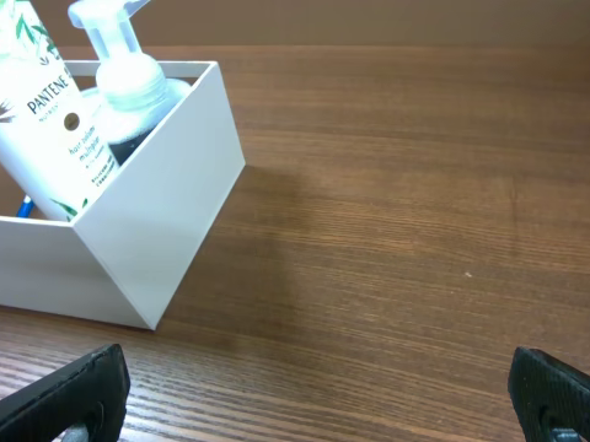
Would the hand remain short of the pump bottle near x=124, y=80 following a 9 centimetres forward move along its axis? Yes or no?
Yes.
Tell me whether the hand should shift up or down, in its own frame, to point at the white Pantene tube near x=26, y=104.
Up.
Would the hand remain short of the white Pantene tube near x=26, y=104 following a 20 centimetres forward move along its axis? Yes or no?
No.
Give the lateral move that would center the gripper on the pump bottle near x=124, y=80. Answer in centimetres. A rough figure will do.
13 centimetres to the left.
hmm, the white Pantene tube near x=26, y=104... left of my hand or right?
Left.
